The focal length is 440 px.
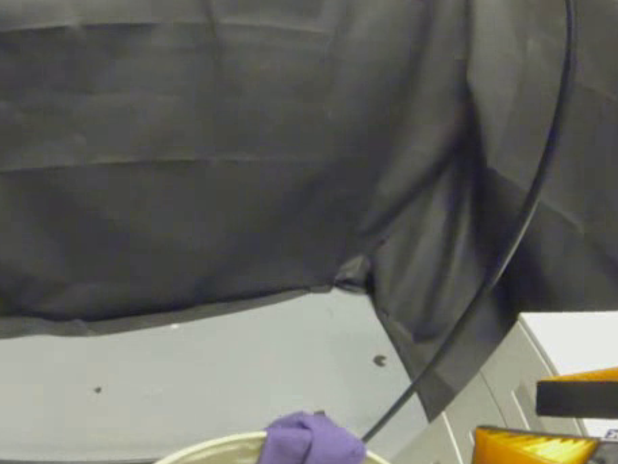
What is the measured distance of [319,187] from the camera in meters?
1.056

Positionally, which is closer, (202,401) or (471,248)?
(202,401)

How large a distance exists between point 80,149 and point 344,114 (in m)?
0.585

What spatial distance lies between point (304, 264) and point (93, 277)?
1.852ft

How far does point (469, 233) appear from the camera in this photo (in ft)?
4.185

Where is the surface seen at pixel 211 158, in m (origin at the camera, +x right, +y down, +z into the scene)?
(-0.201, -0.178, 0.901)

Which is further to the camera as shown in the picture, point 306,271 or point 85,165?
point 306,271

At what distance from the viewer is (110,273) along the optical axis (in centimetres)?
94.2

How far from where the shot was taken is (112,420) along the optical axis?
86.0 cm

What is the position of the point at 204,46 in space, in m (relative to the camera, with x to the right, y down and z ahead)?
(-0.169, -0.421, 0.781)

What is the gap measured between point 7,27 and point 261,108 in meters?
0.547

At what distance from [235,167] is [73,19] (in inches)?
19.15

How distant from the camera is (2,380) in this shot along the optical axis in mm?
817

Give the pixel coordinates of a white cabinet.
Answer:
(541,360)

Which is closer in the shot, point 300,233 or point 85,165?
point 85,165

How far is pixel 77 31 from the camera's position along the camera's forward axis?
26.21 inches

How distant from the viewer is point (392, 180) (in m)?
1.120

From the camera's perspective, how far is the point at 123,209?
2.862ft
